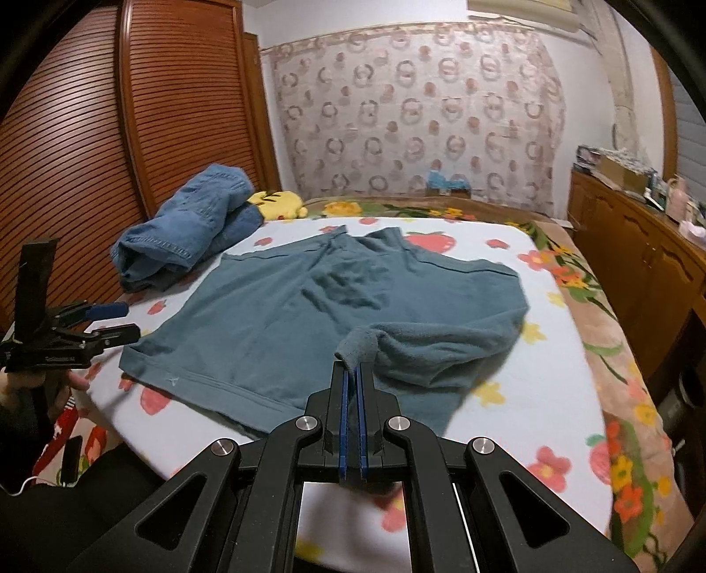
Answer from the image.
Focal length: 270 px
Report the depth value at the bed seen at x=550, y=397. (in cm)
I'd say 16.9 cm.
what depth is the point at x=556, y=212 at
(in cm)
That's 156.7 cm.
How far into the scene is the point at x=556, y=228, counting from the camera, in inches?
It's about 40.6 in away.
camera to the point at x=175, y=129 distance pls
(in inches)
It's roughly 28.1 in from the lens.
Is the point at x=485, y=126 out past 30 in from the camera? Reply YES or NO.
YES
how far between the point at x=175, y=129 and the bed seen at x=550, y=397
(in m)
Approximately 1.194 m.
